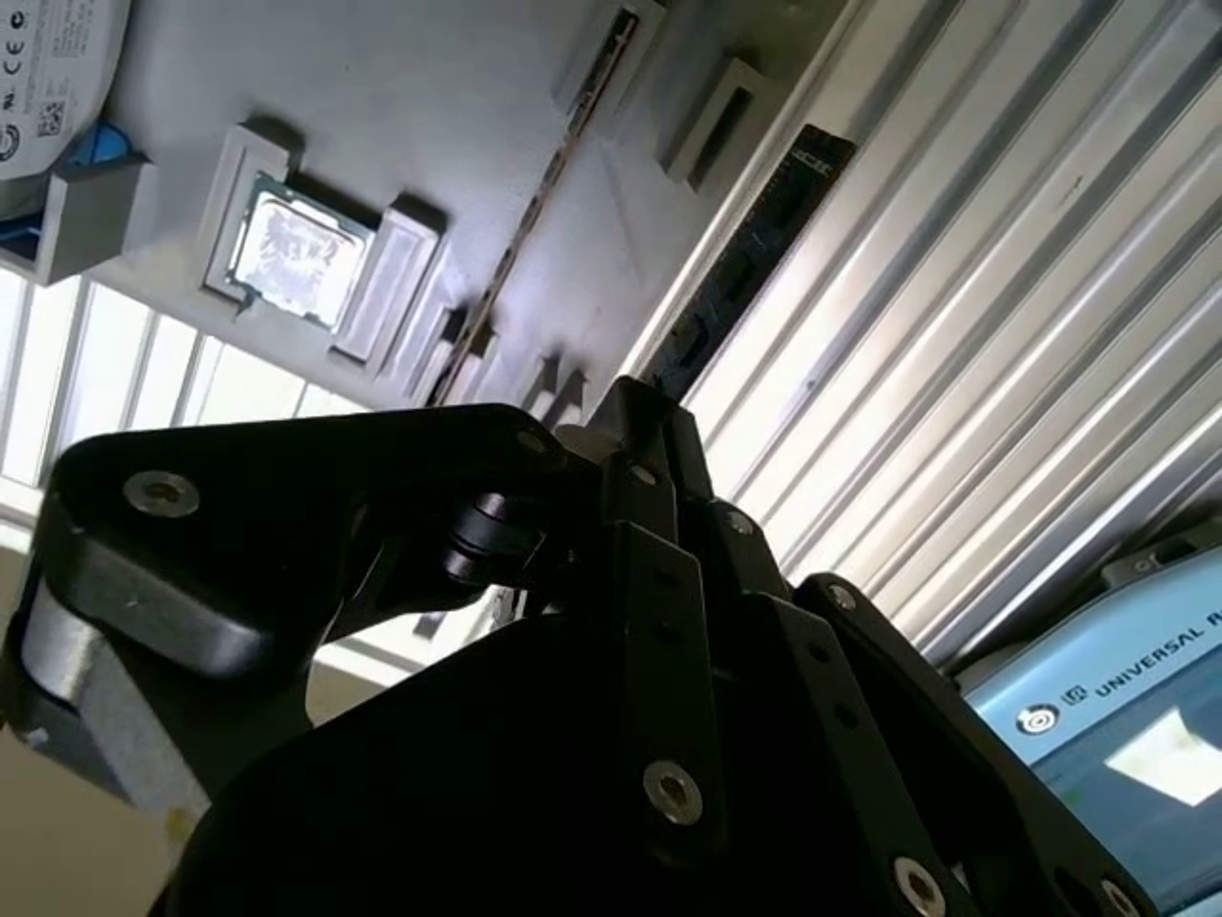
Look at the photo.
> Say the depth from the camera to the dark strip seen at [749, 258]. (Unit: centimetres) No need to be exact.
Depth: 14 centimetres.
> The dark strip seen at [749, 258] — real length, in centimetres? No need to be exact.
6 centimetres.
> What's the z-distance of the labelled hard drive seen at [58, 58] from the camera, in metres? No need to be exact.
That's 0.19 metres.
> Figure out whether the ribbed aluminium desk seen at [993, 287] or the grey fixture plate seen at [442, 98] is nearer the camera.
That would be the grey fixture plate.
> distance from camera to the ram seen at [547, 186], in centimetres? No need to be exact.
The ram seen at [547, 186] sits about 23 centimetres away.
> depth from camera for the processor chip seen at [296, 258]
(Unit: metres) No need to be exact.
The camera is 0.23 metres from the processor chip seen at [296, 258].
